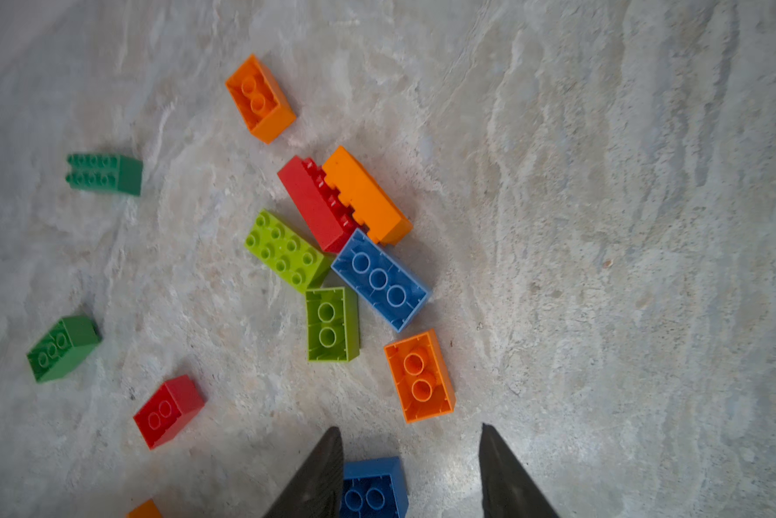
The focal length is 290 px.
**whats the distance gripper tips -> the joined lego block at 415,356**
4.0 in

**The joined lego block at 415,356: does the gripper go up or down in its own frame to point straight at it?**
down

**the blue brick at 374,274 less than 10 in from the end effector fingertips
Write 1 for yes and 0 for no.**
1

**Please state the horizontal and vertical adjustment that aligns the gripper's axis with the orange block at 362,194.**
1.2 in left; 1.7 in up

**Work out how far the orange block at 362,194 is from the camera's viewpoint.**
7.5 in

